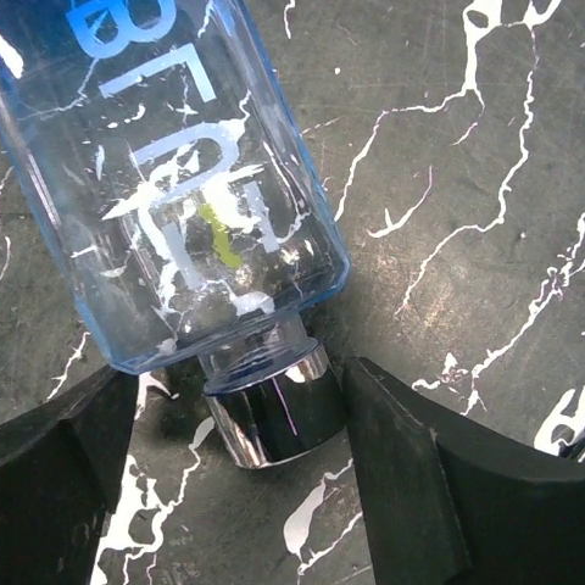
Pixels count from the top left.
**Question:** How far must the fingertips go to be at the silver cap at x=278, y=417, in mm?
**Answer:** 30

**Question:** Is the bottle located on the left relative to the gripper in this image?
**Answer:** Yes

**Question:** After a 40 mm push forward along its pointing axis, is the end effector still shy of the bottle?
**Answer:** No

